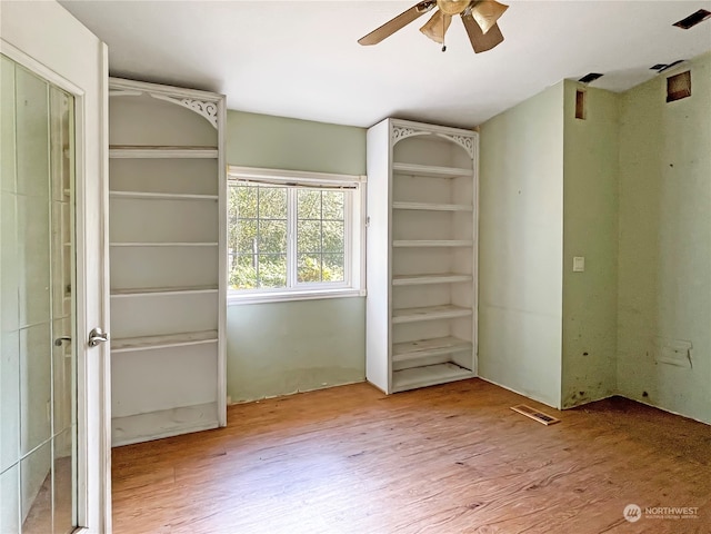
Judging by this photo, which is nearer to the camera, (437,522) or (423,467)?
(437,522)

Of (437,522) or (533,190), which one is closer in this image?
(437,522)

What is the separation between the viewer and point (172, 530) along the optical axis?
1.81 m

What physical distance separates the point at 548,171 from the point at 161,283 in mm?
3060

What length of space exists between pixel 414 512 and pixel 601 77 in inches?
130

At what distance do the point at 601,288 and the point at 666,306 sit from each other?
45 centimetres

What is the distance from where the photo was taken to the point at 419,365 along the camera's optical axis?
3.99m

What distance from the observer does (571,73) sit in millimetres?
3014

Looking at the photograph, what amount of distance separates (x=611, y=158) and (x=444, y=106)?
1.45 m

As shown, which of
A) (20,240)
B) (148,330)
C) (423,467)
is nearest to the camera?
(20,240)

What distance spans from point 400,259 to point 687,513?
2.55 meters

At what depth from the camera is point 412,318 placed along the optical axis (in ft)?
11.8

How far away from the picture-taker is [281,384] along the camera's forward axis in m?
3.44

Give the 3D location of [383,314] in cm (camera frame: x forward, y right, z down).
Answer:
(352, 25, 41)

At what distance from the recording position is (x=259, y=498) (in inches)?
80.5

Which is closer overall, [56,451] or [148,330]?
[56,451]

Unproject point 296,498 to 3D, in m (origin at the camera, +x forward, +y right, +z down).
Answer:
(2.04, -0.30, 1.17)

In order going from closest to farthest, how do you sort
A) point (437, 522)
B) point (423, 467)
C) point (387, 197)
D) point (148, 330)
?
point (437, 522), point (423, 467), point (148, 330), point (387, 197)

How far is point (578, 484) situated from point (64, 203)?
273 cm

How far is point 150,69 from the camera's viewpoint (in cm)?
253

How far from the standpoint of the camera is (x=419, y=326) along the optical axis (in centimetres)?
396

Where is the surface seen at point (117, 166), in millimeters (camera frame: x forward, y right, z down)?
(2721, -1606, -677)

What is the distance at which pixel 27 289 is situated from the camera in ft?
4.52
